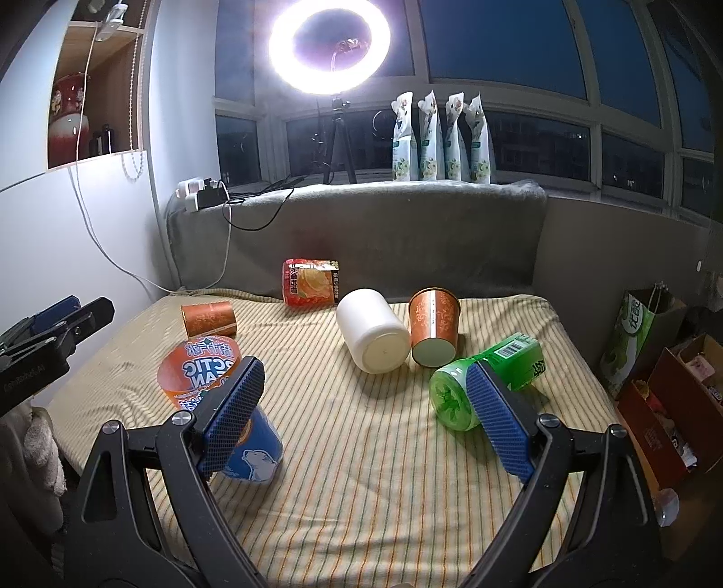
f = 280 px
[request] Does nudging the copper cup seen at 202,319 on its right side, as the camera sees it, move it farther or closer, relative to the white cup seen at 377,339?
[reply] farther
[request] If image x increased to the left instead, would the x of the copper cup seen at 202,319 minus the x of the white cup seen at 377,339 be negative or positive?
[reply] positive
